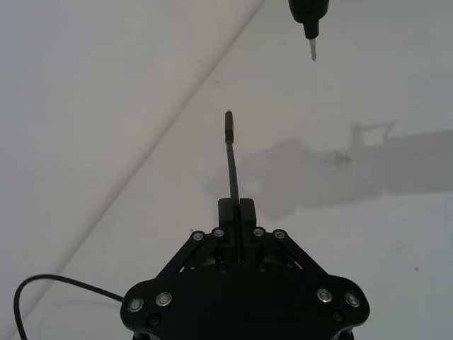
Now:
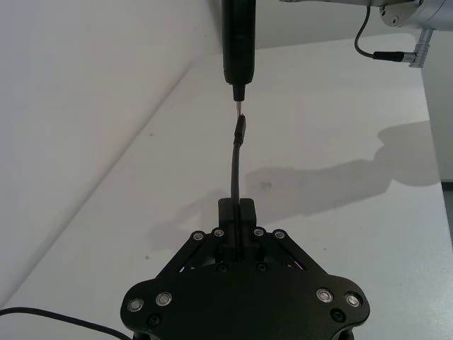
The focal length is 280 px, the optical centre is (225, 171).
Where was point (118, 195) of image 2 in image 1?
[174, 155]
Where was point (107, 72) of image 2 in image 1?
[163, 12]
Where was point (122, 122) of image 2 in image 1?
[184, 71]
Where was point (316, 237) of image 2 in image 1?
[409, 245]
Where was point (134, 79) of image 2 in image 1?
[197, 18]
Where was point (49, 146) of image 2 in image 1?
[105, 103]
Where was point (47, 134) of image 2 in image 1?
[101, 90]
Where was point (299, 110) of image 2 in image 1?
[411, 44]
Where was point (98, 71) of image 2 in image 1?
[152, 12]
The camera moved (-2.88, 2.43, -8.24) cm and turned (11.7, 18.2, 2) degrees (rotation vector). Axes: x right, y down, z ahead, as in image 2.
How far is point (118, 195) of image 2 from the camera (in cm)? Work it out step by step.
Same point in image 1: (174, 155)
Lens distortion: small
Without the rotation = (174, 155) rotated by (-11.7, -18.2, -2) degrees = (72, 218)
Parallax in x = 72 - 118 = -46 px
Pixels from centre = 72 - 225 = -153 px
Depth = (focal length × move right - pixels from centre × move ahead) / parallax = (280 × (-2.88) - (-153) × (-8.24)) / (-46) = (-806.4 - 1260.72) / (-46) = -2067.12 / (-46) = 44.9 cm
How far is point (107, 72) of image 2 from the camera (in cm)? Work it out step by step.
Same point in image 1: (163, 12)
Lens distortion: small
Without the rotation = (163, 12) rotated by (-11.7, -18.2, -2) degrees = (65, 70)
Parallax in x = 65 - 107 = -42 px
Pixels from centre = 65 - 225 = -160 px
Depth = (focal length × move right - pixels from centre × move ahead) / parallax = (280 × (-2.88) - (-160) × (-8.24)) / (-42) = (-806.4 - 1318.4) / (-42) = -2124.8 / (-42) = 50.6 cm
